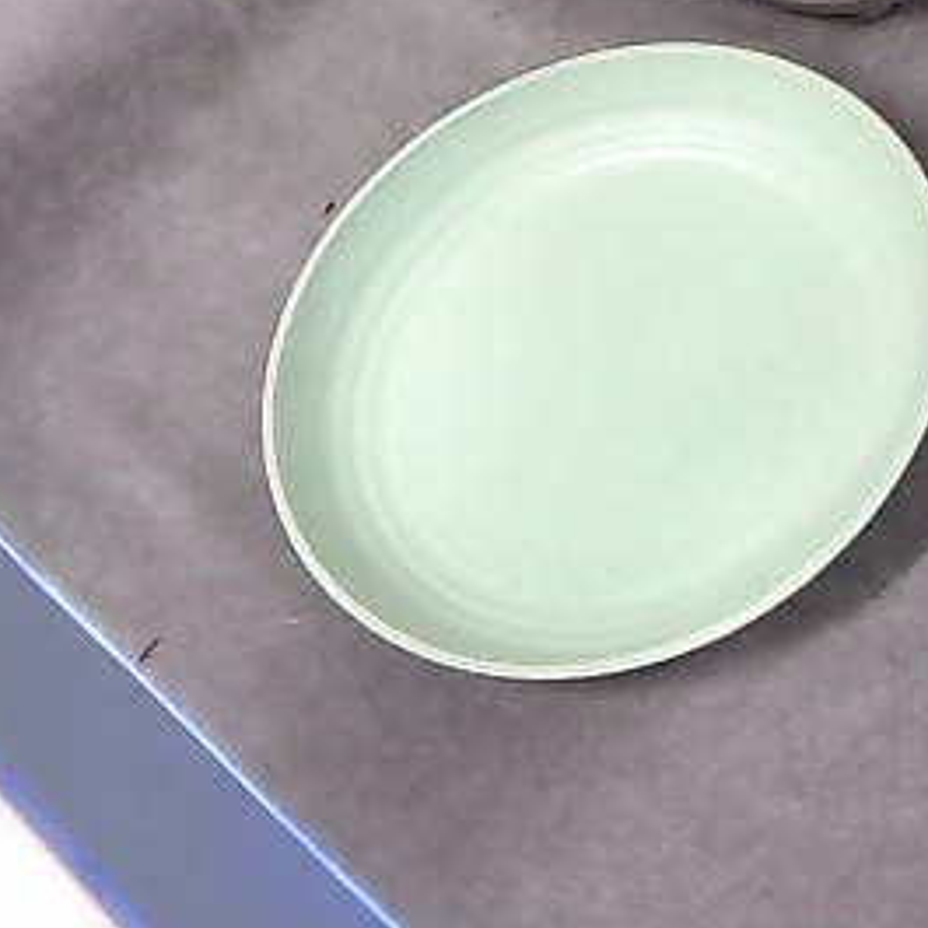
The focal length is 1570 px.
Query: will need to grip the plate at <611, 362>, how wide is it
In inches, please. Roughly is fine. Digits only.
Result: 8
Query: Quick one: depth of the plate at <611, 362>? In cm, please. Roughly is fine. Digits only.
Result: 45
